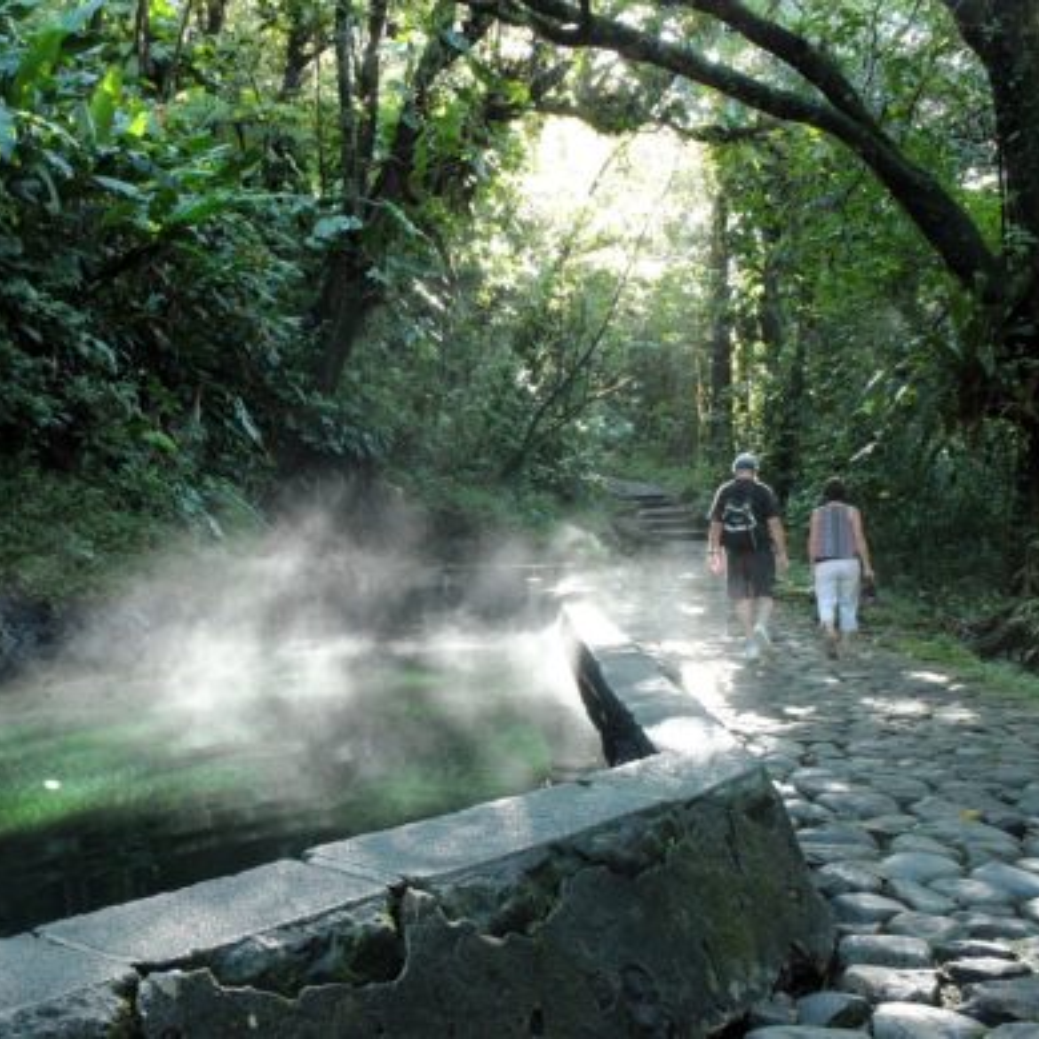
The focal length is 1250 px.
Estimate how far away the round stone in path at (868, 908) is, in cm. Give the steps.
Endpoints: (834, 910), (906, 907)
Actual span ≈ 22.9 cm
Span in pixels = sqrt((906 - 834)^2 + (910 - 907)^2) = 72 px
Depth = focal length * actual span / span in pixels = 1250 * 22.9 / 72 = 397.6 cm
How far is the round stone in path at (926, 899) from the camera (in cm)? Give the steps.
Endpoints: (886, 881), (954, 911)
Actual span ≈ 24.2 cm
Span in pixels = sqrt((954 - 886)^2 + (911 - 881)^2) = 74 px
Depth = focal length * actual span / span in pixels = 1250 * 24.2 / 74 = 408.8 cm
